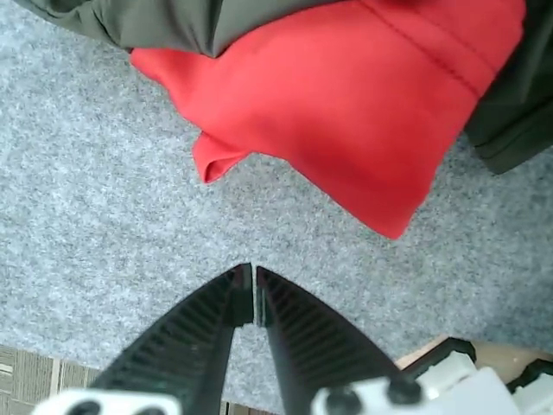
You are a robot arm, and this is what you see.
* **point column 365, row 367 camera range:** 84mm.
* **real distance point column 44, row 226 to point column 448, row 165:** 220mm.
* **camera-nearest of point column 52, row 341 and point column 446, row 114:** Point column 446, row 114.
* **distance camera to point column 496, row 399:** 208mm.
* **point column 44, row 226 depth:** 220mm.
* **depth to point column 495, row 237:** 205mm.
* **depth reading for point column 448, row 165:** 196mm.
